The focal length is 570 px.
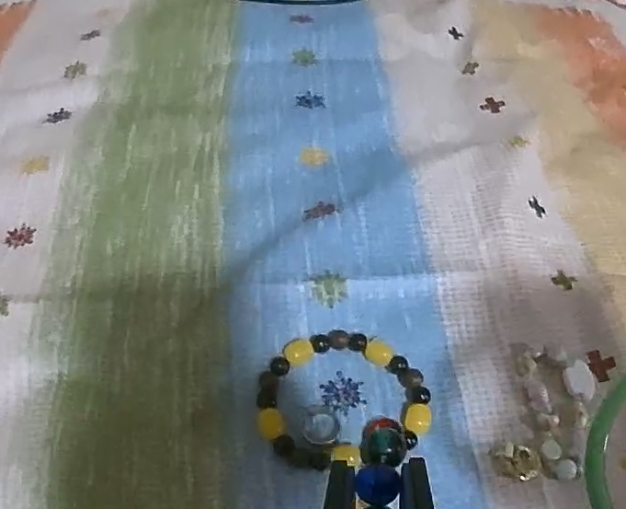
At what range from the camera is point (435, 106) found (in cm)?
41.9

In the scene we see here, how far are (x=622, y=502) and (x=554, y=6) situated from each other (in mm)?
563

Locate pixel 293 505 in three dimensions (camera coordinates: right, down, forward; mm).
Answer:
(-10, 109, 230)

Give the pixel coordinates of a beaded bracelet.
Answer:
(379,503)

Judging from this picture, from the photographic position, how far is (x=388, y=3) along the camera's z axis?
524mm

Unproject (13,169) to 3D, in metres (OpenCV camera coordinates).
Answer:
(-0.210, -0.065, 0.355)

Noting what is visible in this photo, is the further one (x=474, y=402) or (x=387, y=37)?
(x=387, y=37)

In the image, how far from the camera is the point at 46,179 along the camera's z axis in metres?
0.349

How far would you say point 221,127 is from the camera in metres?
0.387

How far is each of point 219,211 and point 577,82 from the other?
0.359m

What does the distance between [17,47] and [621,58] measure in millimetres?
607

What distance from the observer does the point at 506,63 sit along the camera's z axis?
18.60 inches

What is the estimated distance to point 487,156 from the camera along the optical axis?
0.374m

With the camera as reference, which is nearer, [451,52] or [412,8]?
[451,52]

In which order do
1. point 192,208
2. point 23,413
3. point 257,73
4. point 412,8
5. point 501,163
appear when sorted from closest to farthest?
point 23,413, point 192,208, point 501,163, point 257,73, point 412,8

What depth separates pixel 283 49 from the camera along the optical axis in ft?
1.495

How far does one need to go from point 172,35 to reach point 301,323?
1.028 ft

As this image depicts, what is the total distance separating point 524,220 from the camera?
0.341m
